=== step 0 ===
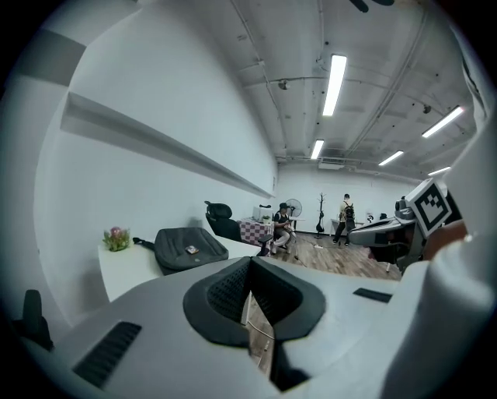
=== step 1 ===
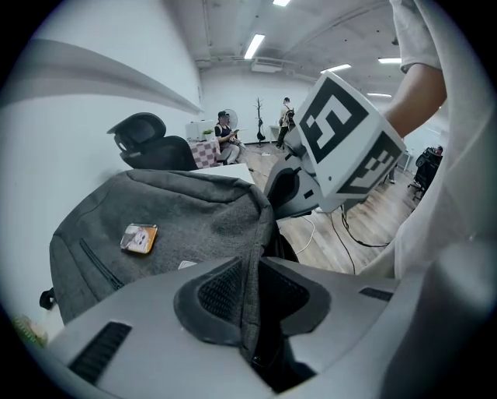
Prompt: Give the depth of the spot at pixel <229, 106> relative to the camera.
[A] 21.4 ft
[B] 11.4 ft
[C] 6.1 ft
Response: B

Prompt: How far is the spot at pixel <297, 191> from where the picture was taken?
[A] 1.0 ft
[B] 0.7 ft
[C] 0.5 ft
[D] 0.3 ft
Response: C

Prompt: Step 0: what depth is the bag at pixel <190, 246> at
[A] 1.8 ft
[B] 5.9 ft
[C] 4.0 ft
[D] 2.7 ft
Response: A

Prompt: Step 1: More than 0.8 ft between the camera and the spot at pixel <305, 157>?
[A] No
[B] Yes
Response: A

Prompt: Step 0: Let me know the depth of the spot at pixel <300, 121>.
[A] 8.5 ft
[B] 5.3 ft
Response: A

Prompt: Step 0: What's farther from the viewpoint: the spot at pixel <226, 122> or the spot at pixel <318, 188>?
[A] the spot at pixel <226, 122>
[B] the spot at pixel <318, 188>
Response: B

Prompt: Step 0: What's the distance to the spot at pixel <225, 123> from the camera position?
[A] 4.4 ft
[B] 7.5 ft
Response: A

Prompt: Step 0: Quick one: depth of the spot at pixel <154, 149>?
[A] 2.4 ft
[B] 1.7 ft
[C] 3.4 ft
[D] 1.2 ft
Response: A

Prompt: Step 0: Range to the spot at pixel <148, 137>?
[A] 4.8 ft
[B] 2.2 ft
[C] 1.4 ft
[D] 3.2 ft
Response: B

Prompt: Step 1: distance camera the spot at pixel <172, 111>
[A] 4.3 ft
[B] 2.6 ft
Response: A

